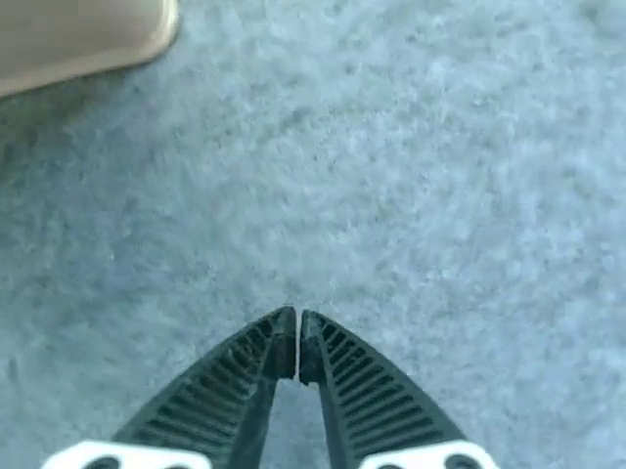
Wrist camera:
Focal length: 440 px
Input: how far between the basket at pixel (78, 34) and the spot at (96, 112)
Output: 2.9 centimetres.
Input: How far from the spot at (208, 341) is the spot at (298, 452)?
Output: 4.6 centimetres.
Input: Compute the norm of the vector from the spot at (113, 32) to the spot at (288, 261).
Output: 11.0 centimetres.
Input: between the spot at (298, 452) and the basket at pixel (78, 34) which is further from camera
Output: The basket at pixel (78, 34).
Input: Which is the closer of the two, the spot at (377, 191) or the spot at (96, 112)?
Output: The spot at (377, 191).
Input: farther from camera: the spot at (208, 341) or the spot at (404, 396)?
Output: The spot at (208, 341).
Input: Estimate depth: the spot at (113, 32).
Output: 16.7 centimetres.
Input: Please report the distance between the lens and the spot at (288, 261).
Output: 15.1 centimetres.
